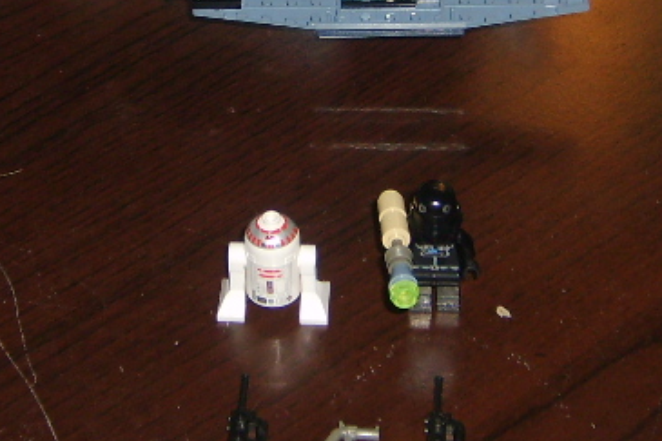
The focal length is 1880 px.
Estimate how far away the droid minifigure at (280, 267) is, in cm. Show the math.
Edges: (273, 209), (273, 308)
True size ≈ 2.9 cm
Apparent size = 308 − 209 = 99 px
Depth = focal length × true size / apparent size = 1880 × 2.9 / 99 = 55.1 cm
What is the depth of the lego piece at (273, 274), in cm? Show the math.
Edges: (265, 211), (326, 324)
True size ≈ 3.7 cm
Apparent size = √((326 − 265)² + (324 − 211)²) = 128 px
Depth = focal length × true size / apparent size = 1880 × 3.7 / 128 = 54.3 cm
